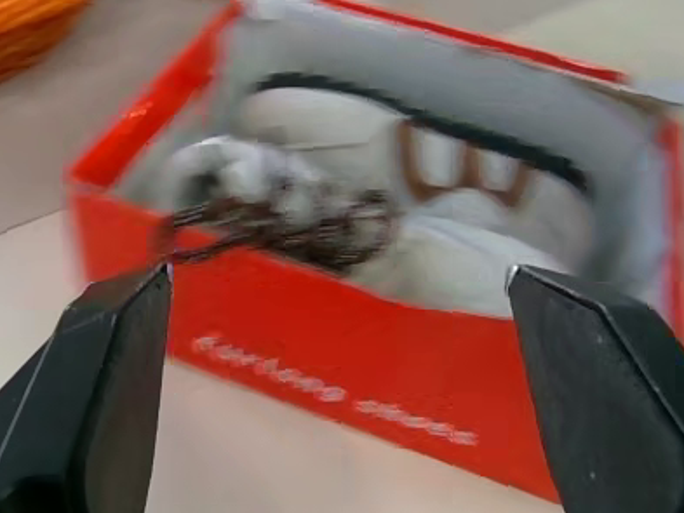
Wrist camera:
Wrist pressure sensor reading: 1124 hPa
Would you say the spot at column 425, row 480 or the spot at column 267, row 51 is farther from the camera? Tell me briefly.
It's the spot at column 267, row 51.
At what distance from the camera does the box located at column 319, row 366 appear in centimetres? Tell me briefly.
The depth is 22.5 cm.
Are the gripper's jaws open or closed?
The gripper is open, with its two jaws wide apart.
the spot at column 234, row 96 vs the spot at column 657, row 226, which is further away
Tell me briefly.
The farther one is the spot at column 234, row 96.
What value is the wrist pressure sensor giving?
The wrist pressure sensor reads 1124 hPa.
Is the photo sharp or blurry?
The photo is blurry, especially the box and the things inside it.
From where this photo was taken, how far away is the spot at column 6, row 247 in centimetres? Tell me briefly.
29.1 cm from the camera.
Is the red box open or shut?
Open at the top
